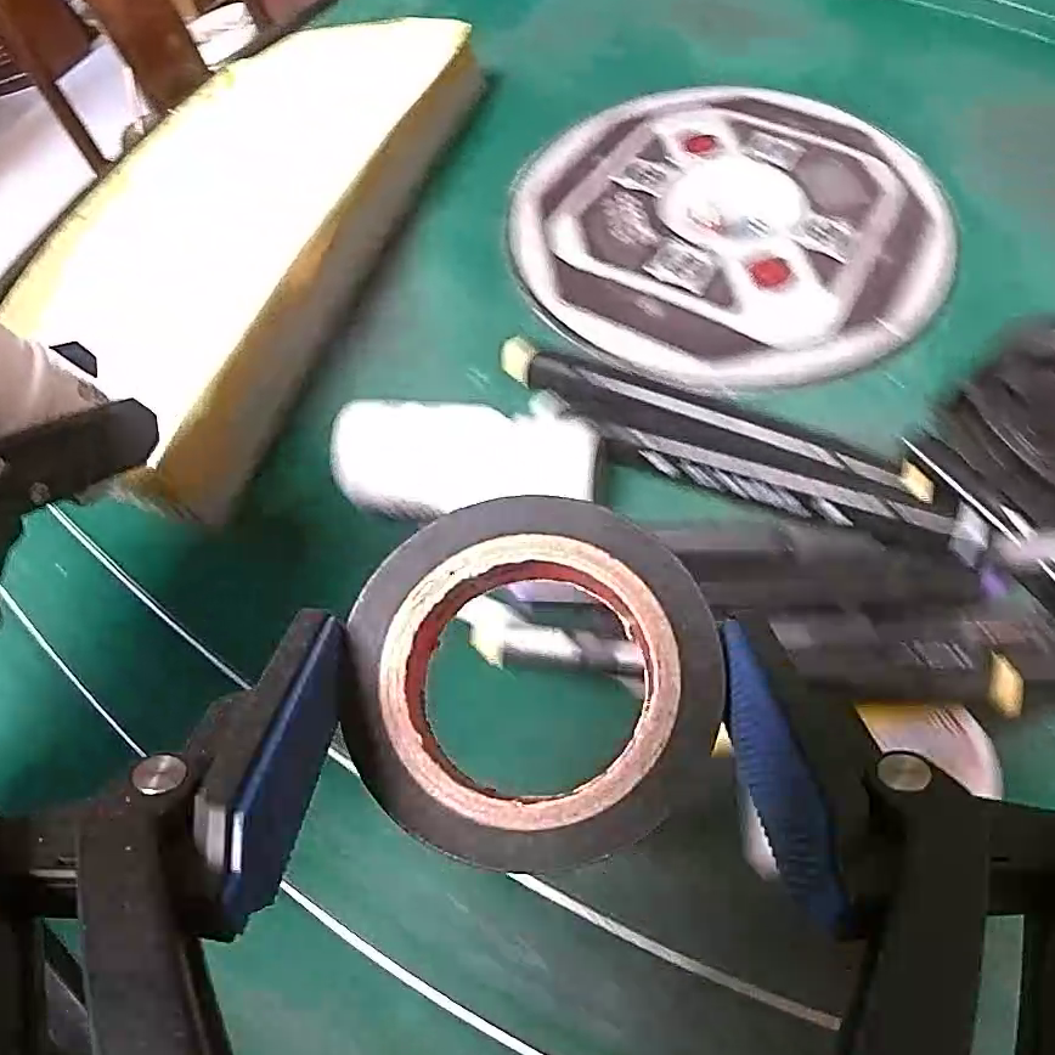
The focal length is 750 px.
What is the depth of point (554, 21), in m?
0.43
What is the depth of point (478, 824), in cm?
10.1
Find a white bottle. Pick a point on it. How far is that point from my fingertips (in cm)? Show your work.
Where the fingertips would meet: at (537, 633), depth ≈ 12.9 cm
White bottle: at (461, 447), depth ≈ 22.3 cm
Ahead = object depth − fingertip depth = 22.3 − 12.9 = 9.4 cm
Right of the fingertips ≈ -2.2 cm
Down from the fingertips ≈ -3.0 cm
Total distance = √(ahead² + right² + down²) = √(9.4² + (-2.2)² + (-3.0)²) = 10.1 cm
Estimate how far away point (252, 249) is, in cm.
28.1
